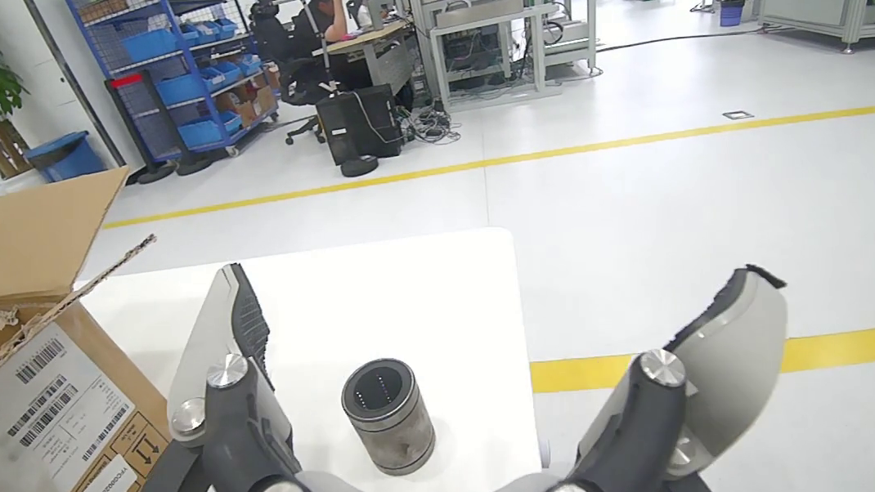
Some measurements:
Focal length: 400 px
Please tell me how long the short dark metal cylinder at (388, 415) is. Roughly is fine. 8 cm
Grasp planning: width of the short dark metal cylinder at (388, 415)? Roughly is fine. 5 cm
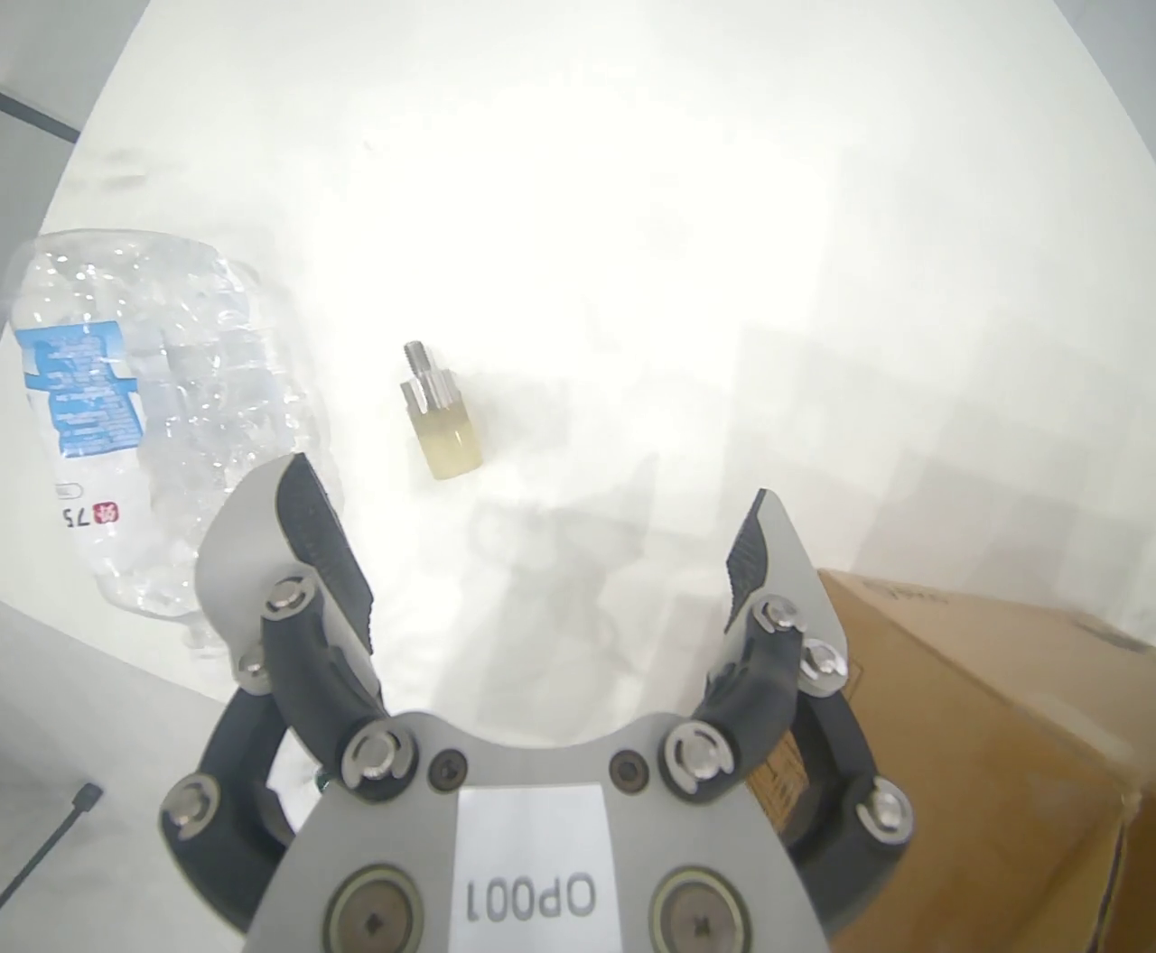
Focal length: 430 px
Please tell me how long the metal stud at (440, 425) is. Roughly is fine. 6 cm
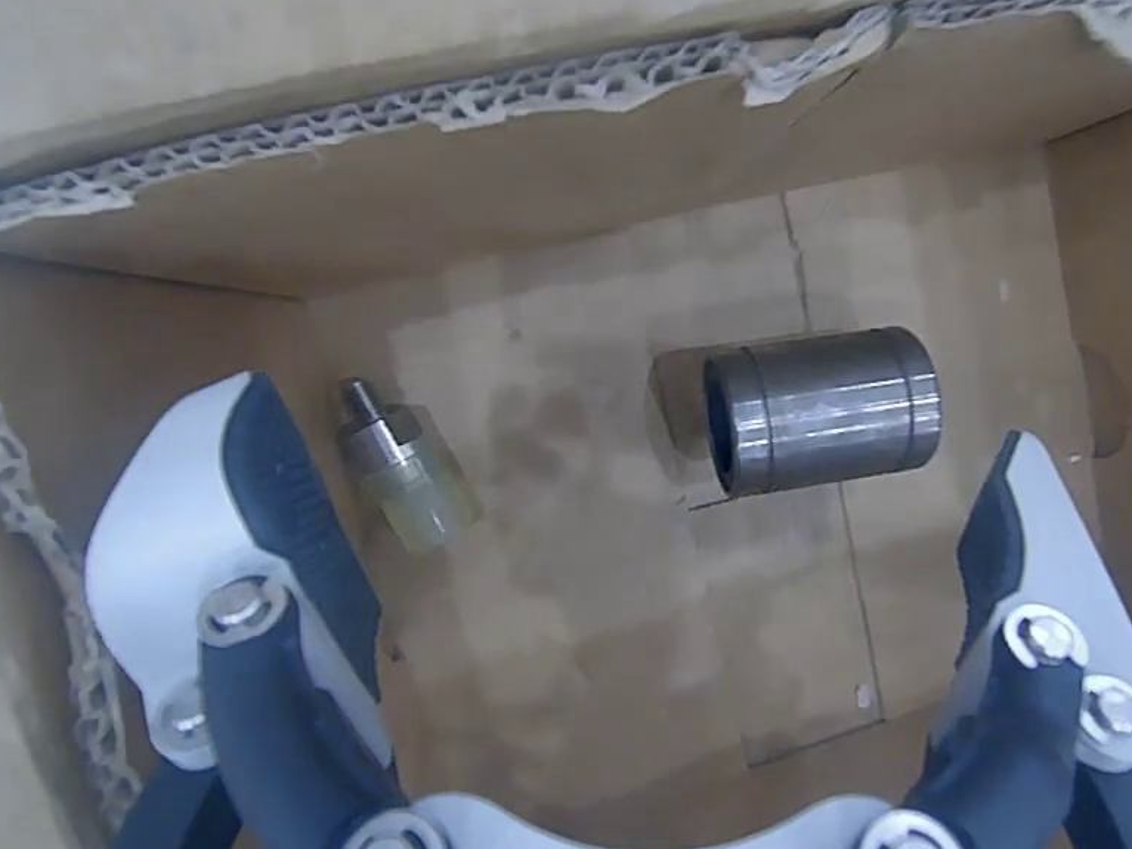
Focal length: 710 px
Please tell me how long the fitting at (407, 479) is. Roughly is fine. 6 cm
